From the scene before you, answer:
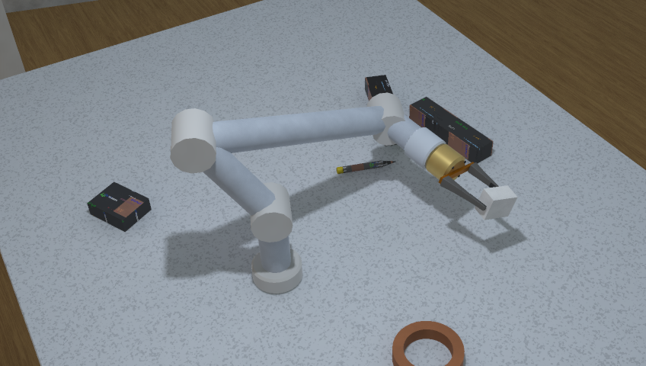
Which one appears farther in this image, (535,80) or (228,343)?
(535,80)

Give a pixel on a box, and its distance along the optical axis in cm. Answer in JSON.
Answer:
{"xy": [451, 130], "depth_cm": 163.7}

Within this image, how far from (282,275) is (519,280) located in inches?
15.71

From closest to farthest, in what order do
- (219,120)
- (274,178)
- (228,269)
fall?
(228,269)
(274,178)
(219,120)

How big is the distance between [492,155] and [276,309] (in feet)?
1.840

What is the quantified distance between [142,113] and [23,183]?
299 millimetres

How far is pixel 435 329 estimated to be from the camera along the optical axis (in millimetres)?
1284

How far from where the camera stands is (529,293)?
1.361 m

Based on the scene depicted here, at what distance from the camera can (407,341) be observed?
128.1 cm

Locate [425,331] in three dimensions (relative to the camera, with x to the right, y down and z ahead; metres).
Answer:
(0.161, 0.233, 1.288)

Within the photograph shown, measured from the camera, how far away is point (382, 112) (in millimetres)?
1438

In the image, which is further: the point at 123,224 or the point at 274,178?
the point at 274,178

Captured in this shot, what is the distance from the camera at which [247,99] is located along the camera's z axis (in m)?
1.809

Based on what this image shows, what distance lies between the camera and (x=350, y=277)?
4.610ft

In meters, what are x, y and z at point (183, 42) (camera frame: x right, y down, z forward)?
(-0.341, -0.343, 2.000)

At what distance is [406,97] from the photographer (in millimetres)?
1791

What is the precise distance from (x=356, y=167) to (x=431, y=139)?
0.773 ft

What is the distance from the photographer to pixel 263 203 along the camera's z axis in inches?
50.08
